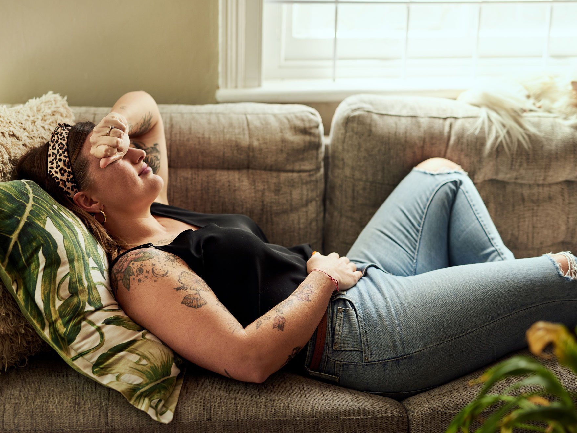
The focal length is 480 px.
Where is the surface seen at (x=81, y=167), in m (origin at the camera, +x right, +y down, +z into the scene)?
(-0.52, -0.12, 1.20)

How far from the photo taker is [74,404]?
3.19 feet

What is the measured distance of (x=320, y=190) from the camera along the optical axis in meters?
1.66

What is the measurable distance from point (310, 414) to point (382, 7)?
1766 millimetres

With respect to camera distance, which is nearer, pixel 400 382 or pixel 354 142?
pixel 400 382

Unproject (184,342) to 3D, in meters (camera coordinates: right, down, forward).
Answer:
(-0.21, 0.26, 0.98)

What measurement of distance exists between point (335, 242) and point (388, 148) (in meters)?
0.37

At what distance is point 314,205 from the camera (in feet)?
5.40

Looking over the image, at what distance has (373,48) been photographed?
84.8 inches

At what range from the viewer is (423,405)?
3.49 ft

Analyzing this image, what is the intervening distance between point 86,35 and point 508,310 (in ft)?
5.28

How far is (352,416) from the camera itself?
102cm

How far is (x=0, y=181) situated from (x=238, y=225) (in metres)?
0.60

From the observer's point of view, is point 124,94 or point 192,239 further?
point 124,94

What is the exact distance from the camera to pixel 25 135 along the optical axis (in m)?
1.24

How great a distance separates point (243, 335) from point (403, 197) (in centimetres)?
77

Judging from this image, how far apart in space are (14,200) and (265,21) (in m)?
1.34

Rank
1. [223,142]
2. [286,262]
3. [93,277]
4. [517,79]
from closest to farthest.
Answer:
1. [93,277]
2. [286,262]
3. [223,142]
4. [517,79]

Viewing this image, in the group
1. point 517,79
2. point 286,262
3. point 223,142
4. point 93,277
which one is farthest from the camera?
point 517,79

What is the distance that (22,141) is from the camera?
1.22m

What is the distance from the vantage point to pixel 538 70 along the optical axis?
2.13m

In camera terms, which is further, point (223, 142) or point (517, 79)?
point (517, 79)

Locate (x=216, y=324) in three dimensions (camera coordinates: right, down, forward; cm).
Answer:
(-15, 22, 98)
